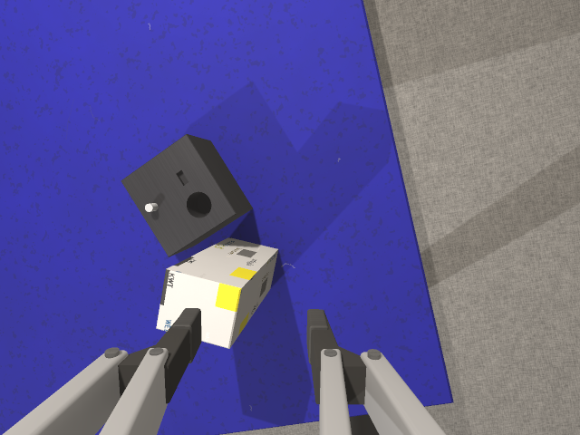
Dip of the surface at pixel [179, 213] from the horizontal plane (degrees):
0°
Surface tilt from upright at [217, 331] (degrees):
90°
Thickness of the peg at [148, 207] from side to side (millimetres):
6 mm
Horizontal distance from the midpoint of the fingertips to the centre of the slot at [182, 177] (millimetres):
102 mm
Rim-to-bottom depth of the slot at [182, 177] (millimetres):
3 mm
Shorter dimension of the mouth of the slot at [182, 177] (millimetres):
5 mm
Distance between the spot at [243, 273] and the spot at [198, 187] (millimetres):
78 mm
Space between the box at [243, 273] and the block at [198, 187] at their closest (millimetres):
10 mm
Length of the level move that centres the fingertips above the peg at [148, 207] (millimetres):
110 mm
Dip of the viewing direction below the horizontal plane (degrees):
80°
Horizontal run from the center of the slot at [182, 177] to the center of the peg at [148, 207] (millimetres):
31 mm
